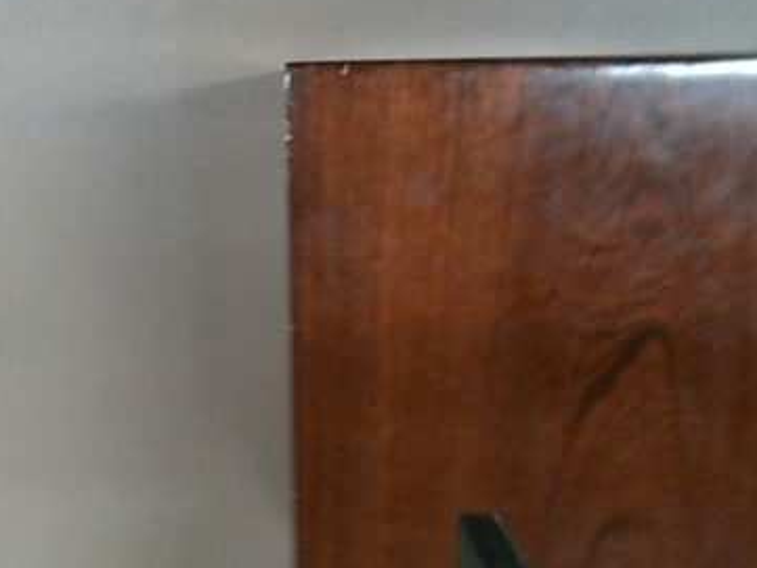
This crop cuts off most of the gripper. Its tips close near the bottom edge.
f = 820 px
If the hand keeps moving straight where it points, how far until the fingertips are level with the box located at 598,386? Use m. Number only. 0.192
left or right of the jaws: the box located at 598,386 right
